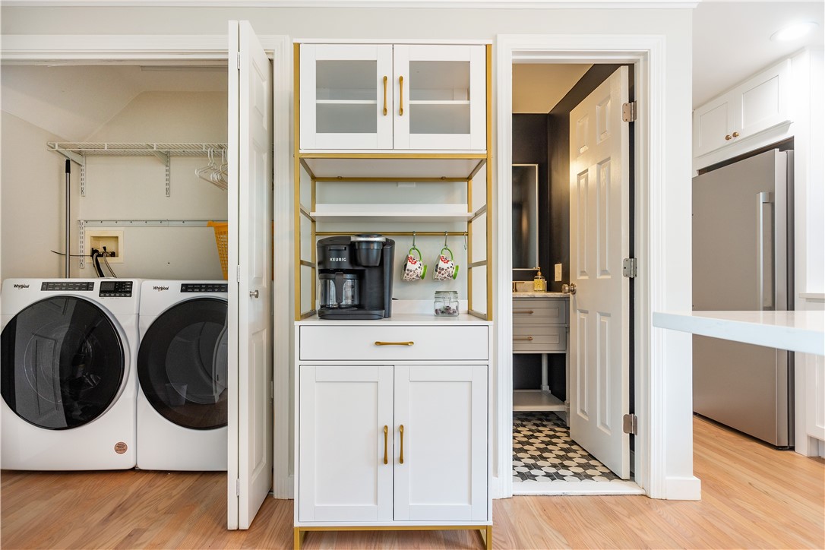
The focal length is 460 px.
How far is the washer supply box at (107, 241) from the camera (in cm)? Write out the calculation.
Edges: (87, 245), (123, 245)
Physical span: about 25.4 cm
Apparent span = 123 - 87 = 36 px
Distance = focal length * physical span / apparent span = 460 * 25.4 / 36 = 324.6 cm
